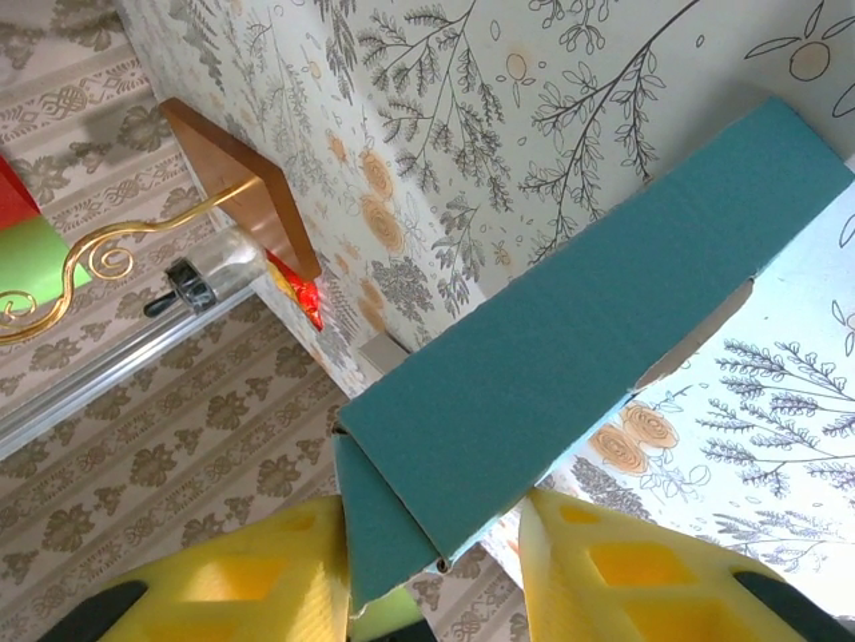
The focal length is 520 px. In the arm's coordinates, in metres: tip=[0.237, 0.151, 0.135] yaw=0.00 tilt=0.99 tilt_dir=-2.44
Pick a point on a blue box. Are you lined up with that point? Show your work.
Blue box: pixel (575, 336)
Where the gripper would land if lowered straight down: (790, 188)
Error right in the picture ~ -0.005 m
Error up in the picture ~ 0.015 m (measured parallel to the ground, though from here the point appears below the landing spot)
Picture right, in the arm's axes = (cos(yaw), sin(yaw)) = (cos(0.00), sin(0.00)) = (1.000, 0.000)
Picture up, in the arm's axes = (-sin(yaw), cos(yaw)) = (0.000, 1.000)
Move = error right * picture right + error up * picture up = -0.005 * (1.000, 0.000) + 0.015 * (0.000, 1.000) = (-0.005, 0.015) m
New position = tip + move = (0.237, 0.151) + (-0.005, 0.015) = (0.232, 0.166) m
Length of the move = sqrt((-0.005)**2 + 0.015**2) = 0.016 m
Lined up (within 0.02 m)? 0.016 < 0.02, so yes
